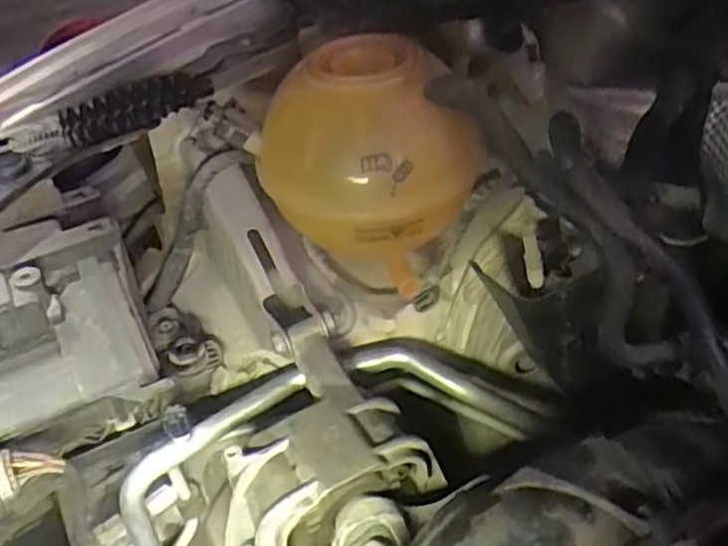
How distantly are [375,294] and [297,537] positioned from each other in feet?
0.66

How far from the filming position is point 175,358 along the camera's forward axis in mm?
560

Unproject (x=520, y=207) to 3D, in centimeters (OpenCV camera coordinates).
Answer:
(11.8, -4.9, 54.3)

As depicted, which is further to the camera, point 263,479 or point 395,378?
point 395,378

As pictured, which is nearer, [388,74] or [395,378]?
[388,74]

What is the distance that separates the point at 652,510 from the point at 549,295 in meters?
0.16

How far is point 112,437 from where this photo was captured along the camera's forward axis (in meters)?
0.56

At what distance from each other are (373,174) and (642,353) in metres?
0.20

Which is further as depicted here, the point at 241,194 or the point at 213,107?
the point at 241,194

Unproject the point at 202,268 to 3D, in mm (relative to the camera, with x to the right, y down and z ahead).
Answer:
(-140, -4, 623)

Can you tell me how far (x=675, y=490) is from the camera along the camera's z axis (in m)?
0.35

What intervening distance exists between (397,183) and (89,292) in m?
0.23

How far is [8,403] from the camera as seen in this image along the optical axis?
0.48m

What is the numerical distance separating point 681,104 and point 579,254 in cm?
12.4

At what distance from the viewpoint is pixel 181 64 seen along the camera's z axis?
0.60 meters

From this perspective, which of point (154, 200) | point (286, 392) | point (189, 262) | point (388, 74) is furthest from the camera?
point (154, 200)

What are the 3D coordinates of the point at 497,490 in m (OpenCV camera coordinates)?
(0.068, 0.111, 0.366)

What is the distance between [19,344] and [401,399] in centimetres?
28.6

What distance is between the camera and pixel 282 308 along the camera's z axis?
58.3 cm

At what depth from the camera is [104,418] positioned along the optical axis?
534mm

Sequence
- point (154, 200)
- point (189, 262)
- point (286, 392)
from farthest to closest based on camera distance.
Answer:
point (154, 200), point (189, 262), point (286, 392)

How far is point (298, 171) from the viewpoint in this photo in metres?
0.49

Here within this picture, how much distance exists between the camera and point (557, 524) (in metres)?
0.34
